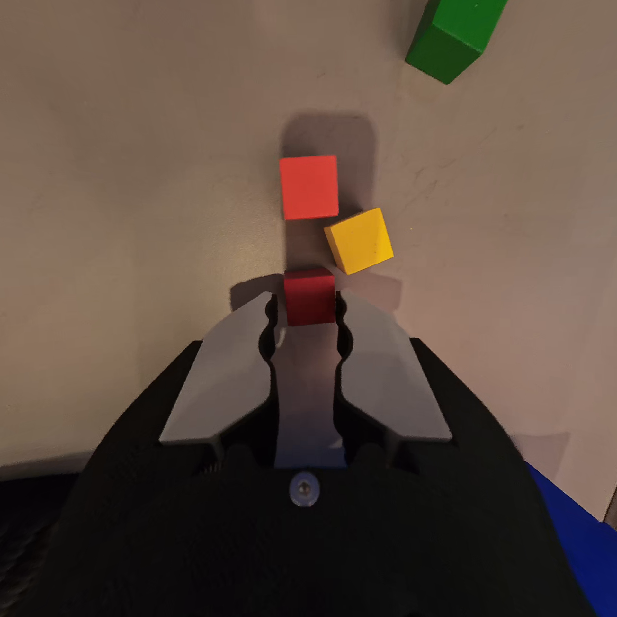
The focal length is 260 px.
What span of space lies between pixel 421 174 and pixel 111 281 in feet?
0.59

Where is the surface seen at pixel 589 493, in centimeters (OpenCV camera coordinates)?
(25.0, 16.4, 23.0)

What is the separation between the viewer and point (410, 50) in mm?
119

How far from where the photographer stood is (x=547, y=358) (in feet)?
0.60

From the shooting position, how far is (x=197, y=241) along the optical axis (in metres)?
0.14

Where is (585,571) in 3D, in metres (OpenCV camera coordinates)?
(0.143, 0.136, 0.134)

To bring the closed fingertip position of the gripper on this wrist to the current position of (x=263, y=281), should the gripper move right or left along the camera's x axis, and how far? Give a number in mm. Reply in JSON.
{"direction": "left", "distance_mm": 25}

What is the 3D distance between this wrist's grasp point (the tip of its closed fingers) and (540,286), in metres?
0.15

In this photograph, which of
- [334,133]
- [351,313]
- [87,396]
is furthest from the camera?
[87,396]

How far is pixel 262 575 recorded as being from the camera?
0.04 m

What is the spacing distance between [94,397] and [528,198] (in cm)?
28.9

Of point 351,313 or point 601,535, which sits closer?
point 351,313

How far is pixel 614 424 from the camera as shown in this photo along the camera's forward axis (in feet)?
0.68

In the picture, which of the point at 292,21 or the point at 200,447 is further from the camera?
the point at 292,21

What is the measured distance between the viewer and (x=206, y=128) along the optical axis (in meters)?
0.13

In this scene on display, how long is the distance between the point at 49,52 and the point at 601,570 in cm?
36.4

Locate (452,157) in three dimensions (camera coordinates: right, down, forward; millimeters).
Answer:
(78, -81, 140)

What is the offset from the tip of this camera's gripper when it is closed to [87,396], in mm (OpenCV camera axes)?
(-138, 62, 18)

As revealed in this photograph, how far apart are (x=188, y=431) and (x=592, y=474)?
1.103ft

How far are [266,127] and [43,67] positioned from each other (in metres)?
0.10

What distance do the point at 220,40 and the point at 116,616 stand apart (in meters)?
0.18

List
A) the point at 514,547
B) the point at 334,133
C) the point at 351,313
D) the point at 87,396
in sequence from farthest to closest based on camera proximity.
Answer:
the point at 87,396
the point at 334,133
the point at 351,313
the point at 514,547

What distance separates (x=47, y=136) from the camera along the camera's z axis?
0.400 ft

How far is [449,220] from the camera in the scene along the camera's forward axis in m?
0.15

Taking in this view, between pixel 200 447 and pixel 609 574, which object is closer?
pixel 200 447

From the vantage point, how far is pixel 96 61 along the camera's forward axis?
11.6cm

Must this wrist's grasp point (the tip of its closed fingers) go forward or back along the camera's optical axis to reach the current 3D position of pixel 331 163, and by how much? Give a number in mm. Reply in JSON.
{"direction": "back", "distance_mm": 32}
